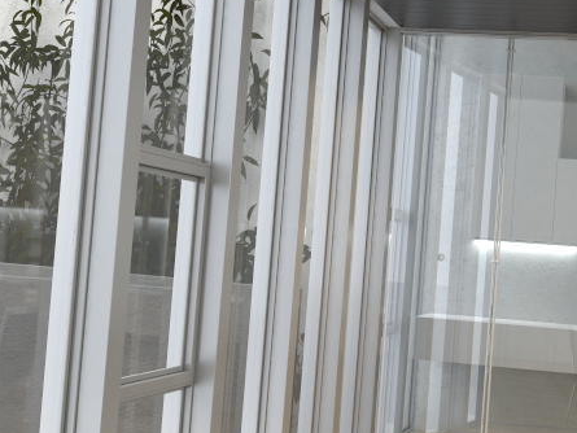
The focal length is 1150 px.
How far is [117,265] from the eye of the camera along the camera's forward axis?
348cm

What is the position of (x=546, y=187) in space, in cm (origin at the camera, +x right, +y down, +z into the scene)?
(152, -17, 669)

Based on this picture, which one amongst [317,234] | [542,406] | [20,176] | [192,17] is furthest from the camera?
[542,406]

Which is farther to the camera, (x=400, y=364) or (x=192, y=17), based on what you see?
(x=400, y=364)

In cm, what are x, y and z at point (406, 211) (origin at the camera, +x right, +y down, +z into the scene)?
(72, -3, 696)

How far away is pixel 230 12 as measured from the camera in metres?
4.37

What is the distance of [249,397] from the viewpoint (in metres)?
5.08

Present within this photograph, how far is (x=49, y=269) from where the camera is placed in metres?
3.34

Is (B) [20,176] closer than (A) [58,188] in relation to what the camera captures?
Yes

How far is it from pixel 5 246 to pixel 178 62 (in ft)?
4.00

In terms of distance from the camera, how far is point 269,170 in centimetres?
513

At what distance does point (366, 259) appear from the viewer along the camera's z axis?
697cm

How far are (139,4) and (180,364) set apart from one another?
4.68 feet

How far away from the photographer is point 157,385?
13.2 feet

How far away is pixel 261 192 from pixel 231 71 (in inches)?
32.4

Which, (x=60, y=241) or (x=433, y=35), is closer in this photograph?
(x=60, y=241)

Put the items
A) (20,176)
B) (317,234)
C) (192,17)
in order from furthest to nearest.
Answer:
1. (317,234)
2. (192,17)
3. (20,176)

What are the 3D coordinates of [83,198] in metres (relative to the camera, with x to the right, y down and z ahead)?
(-0.60, -0.05, 3.49)

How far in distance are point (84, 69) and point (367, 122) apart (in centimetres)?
354

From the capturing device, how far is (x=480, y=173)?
6.80 metres

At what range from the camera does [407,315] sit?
6.92 metres

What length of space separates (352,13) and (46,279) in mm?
3239

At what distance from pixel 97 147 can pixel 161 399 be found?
1.09m
